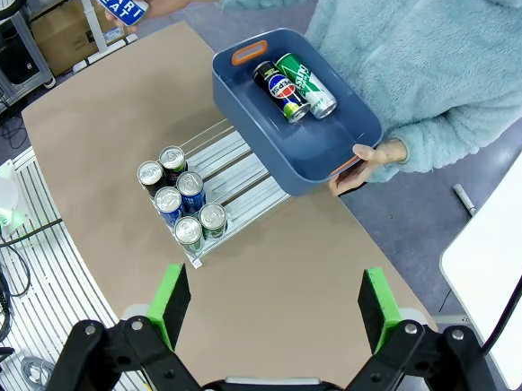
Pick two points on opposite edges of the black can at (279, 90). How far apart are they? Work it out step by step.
Physical size ≈ 4.6 cm
Edges: (271, 98), (291, 81)
Size in the image = sqrt((291 - 271)^2 + (98 - 81)^2) = 26 px
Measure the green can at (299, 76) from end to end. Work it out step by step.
Physical size ≈ 14.0 cm
Edges: (281, 56), (330, 113)
Size in the image = sqrt((330 - 281)^2 + (113 - 56)^2) = 75 px
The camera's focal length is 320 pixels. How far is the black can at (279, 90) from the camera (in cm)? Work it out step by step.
Distance = focal length * physical size / size in the image = 320 * 4.6 / 26 = 56.6 cm
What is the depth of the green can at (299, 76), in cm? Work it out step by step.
Distance = focal length * physical size / size in the image = 320 * 14.0 / 75 = 59.7 cm
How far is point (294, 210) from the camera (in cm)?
76.8
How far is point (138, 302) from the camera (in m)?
0.644
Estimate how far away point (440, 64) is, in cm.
46.1
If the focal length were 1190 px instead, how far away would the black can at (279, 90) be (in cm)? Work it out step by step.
Distance = focal length * physical size / size in the image = 1190 * 4.6 / 26 = 210.5 cm
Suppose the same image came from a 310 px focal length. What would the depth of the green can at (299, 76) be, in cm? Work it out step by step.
Distance = focal length * physical size / size in the image = 310 * 14.0 / 75 = 57.9 cm
